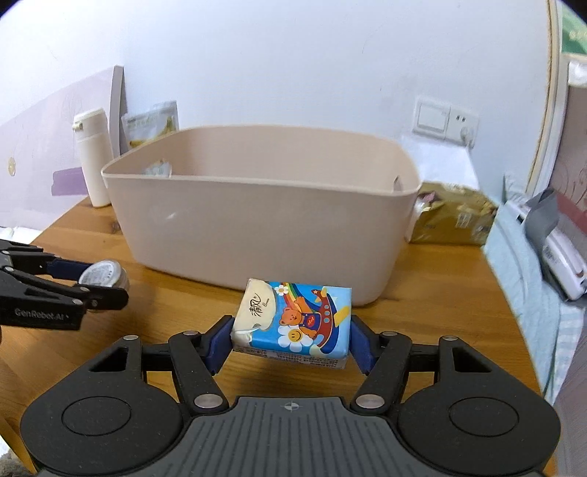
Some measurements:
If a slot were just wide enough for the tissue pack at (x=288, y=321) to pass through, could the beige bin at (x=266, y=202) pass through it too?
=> No
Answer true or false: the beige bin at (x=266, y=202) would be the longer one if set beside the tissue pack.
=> True
